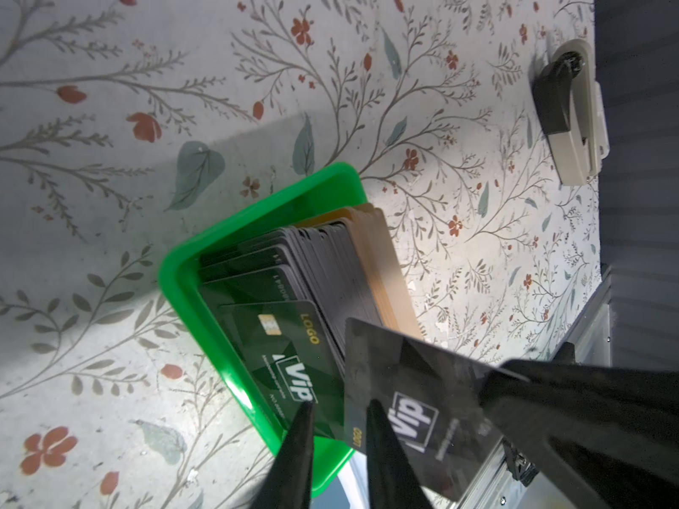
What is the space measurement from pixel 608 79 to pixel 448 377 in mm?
596

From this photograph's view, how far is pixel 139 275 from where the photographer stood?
0.416ft

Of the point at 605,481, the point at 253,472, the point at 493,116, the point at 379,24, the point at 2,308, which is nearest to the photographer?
the point at 605,481

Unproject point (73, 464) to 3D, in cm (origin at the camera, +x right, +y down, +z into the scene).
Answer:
(-11.2, 8.3, 11.9)

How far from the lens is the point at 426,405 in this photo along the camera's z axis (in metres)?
0.096

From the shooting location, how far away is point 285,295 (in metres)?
0.119

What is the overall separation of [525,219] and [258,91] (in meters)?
0.316

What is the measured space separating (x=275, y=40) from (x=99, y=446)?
0.199m

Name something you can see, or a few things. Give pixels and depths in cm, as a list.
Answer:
- green tray [178,282]: 10.1 cm
- credit cards [327,264]: 12.6 cm

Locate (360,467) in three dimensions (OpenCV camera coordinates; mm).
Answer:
(15, 142, 204)

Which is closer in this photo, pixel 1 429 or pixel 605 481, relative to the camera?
pixel 605 481

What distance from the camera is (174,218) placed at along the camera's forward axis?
132 mm

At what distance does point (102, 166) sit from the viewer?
11.6 cm

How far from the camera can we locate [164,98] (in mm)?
126

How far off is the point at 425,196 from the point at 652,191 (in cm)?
48.5

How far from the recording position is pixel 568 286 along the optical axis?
42.4 centimetres

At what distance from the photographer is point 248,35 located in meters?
0.144

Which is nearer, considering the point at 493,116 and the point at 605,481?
the point at 605,481
